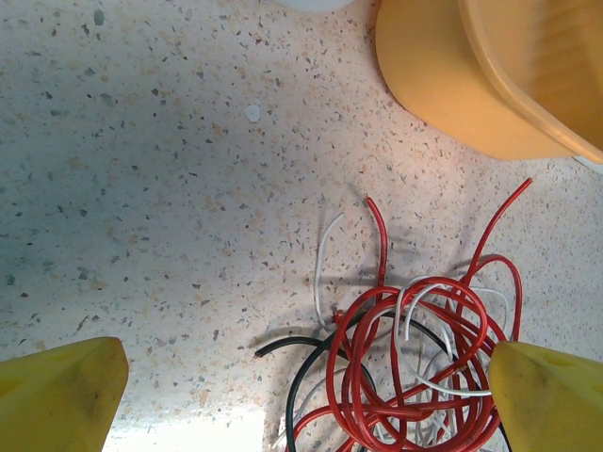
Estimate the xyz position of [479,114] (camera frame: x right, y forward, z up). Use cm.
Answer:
(8.4, 17.2, 5.2)

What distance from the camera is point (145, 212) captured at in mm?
135

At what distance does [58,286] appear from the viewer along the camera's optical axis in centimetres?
12.1

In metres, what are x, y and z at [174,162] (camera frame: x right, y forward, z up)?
(-0.049, 0.141, 0.024)

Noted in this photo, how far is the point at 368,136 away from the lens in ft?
0.628

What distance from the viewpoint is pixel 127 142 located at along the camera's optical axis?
0.132 metres

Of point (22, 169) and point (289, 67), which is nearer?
point (22, 169)

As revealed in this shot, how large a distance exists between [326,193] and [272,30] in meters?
0.077

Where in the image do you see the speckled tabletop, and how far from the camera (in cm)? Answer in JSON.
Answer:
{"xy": [141, 188], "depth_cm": 13.4}

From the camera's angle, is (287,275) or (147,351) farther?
(287,275)

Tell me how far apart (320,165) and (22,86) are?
0.116 metres

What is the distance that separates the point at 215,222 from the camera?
149mm

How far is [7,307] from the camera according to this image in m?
0.114

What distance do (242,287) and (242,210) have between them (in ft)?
0.107

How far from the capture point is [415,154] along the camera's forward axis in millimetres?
210

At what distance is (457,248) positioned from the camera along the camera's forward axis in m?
0.229

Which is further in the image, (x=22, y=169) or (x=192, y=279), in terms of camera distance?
(x=192, y=279)

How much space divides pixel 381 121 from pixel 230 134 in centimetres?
8.6
